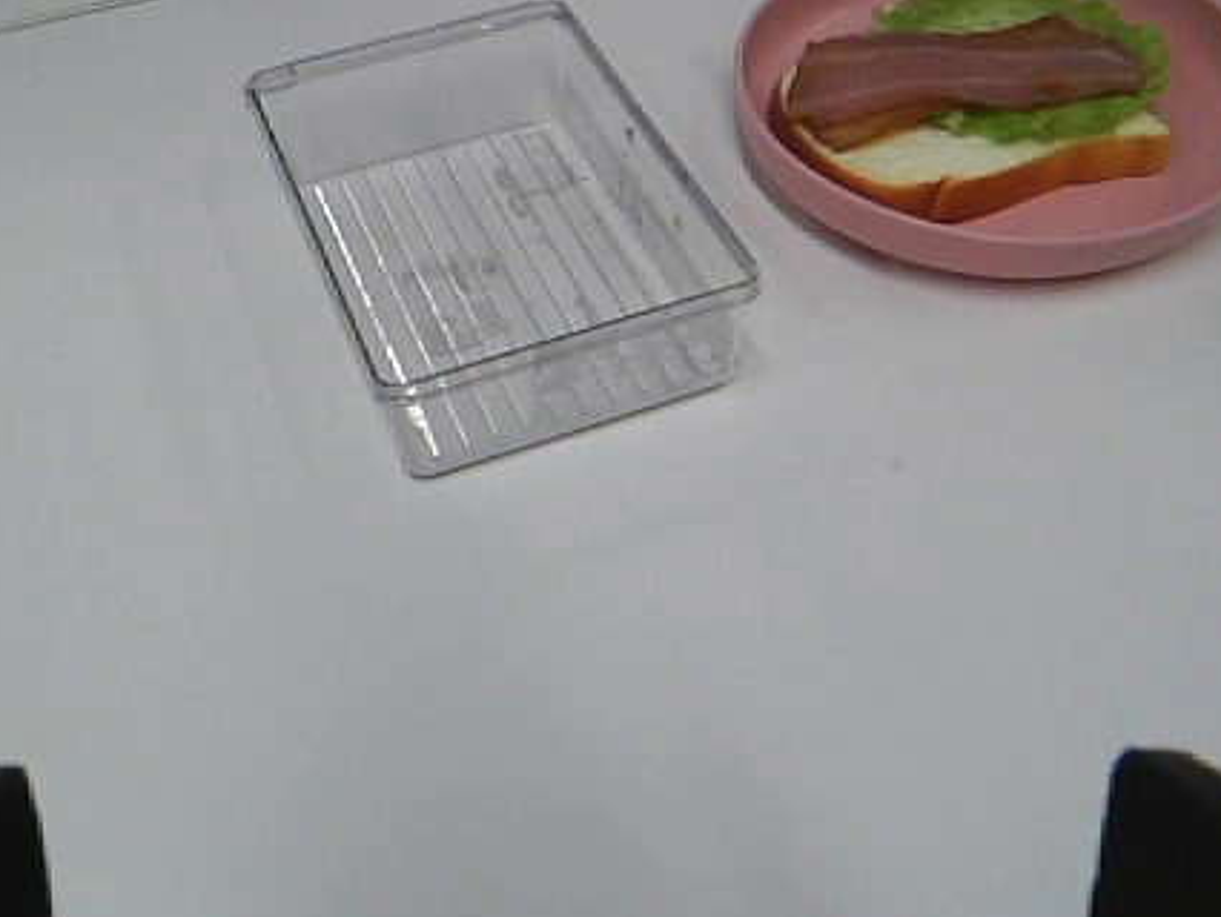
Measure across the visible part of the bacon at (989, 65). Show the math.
Real span ~ 13.4 cm
Edges: (788, 87), (1127, 51)
Span in pixels = sqrt((1127 - 788)**2 + (87 - 51)**2) = 341 px
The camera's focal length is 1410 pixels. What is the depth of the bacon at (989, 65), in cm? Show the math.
Distance = focal length * real span / span in pixels = 1410 * 13.4 / 341 = 55.4 cm
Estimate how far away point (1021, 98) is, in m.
0.55
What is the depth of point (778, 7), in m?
0.61
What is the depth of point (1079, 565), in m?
0.44
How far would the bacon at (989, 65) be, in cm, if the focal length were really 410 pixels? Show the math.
Distance = focal length * real span / span in pixels = 410 * 13.4 / 341 = 16.1 cm
